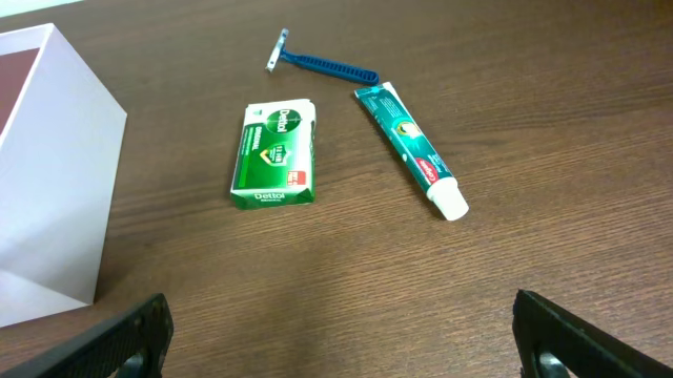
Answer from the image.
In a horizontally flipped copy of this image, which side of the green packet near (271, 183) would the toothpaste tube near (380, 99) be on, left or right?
left
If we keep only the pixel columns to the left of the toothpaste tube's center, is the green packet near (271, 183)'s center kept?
yes
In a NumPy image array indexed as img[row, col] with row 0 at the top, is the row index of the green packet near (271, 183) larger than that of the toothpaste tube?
yes
